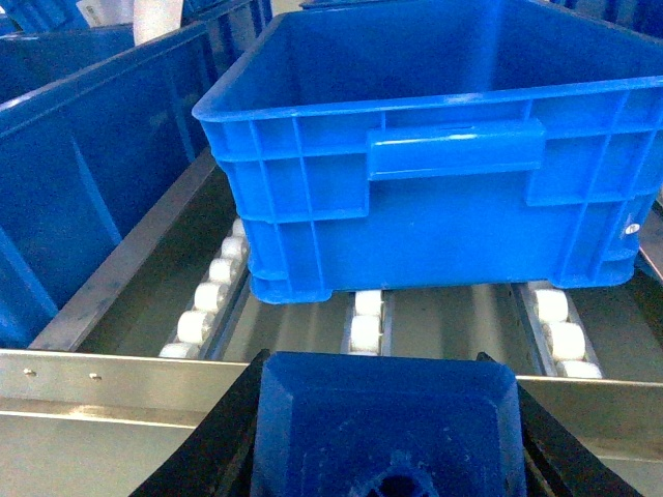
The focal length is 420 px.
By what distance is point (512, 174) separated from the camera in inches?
10.38

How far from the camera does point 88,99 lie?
0.366 metres

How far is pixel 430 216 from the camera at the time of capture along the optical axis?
0.287 meters

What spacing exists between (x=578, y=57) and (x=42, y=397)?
546mm

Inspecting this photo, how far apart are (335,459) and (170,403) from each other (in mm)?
308

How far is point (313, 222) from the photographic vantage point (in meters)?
0.288

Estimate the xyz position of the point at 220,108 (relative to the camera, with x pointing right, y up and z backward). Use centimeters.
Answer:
(-7.8, 9.8, -27.0)

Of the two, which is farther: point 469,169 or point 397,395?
point 469,169

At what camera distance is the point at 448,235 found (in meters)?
0.300

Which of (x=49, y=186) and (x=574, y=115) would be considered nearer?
(x=574, y=115)

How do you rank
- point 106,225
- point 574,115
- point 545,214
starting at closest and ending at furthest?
point 574,115
point 545,214
point 106,225

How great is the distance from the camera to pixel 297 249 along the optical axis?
0.309 m

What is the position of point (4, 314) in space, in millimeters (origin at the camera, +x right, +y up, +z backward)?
(-247, -41, -305)

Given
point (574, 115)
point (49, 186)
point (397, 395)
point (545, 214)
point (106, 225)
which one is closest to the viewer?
point (397, 395)

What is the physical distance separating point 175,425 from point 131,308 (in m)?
0.108

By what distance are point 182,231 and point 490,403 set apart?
0.427 metres

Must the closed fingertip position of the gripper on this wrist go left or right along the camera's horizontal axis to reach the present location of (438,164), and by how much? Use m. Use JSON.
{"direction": "right", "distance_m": 0.049}

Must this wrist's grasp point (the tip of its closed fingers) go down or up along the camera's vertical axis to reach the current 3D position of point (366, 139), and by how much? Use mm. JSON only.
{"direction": "up", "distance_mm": 93}

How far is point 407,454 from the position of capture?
6.2 centimetres

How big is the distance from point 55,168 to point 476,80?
543 millimetres

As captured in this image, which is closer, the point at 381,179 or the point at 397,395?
the point at 397,395

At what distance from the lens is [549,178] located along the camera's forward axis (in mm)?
266

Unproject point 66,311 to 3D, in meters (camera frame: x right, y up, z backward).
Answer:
(-0.222, -0.043, -0.337)

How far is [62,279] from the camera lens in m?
0.349

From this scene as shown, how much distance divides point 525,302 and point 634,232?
9.2cm

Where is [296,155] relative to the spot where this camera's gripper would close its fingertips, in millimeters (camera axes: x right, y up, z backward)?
(-35, 85, -155)

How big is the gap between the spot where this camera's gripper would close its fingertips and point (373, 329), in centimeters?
22.2
